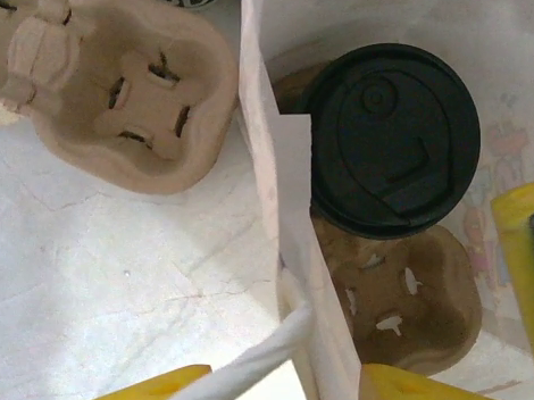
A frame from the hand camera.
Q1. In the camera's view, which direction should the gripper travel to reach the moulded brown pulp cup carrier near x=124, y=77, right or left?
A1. Left

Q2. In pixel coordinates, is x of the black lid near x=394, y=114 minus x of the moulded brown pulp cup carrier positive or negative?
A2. Positive

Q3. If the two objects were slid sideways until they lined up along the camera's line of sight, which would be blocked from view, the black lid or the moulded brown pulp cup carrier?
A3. The moulded brown pulp cup carrier

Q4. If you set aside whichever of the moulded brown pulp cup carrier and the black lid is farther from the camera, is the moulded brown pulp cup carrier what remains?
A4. No

